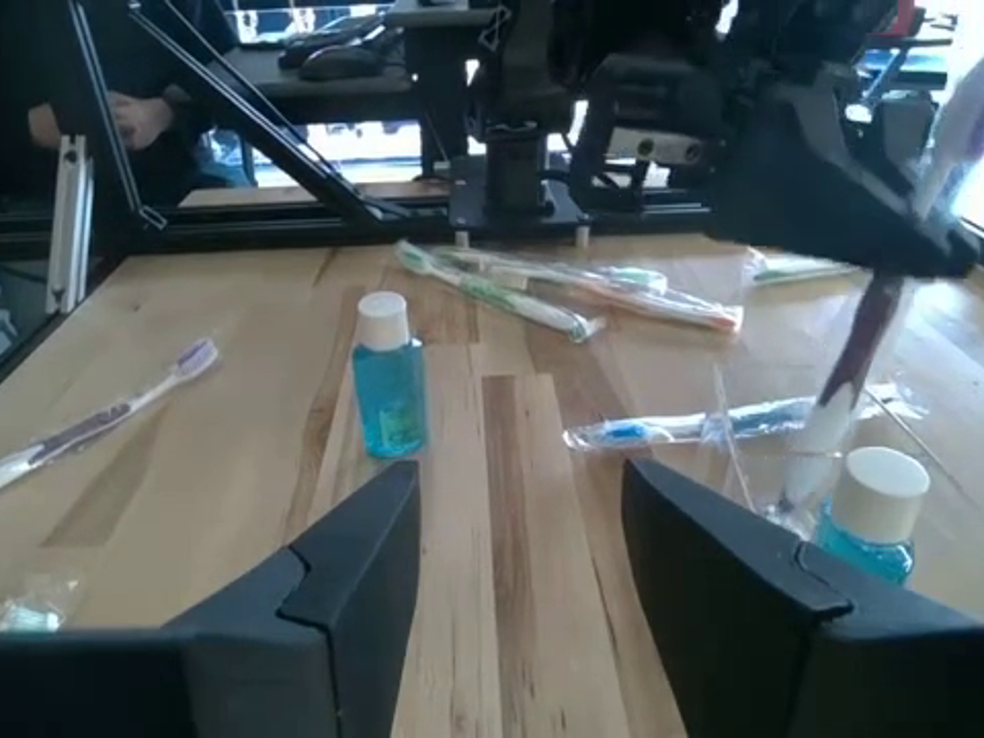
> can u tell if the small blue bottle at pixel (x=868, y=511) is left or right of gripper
Right
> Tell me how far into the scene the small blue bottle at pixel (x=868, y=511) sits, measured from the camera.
19.1 cm
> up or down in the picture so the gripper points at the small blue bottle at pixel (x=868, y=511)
Down
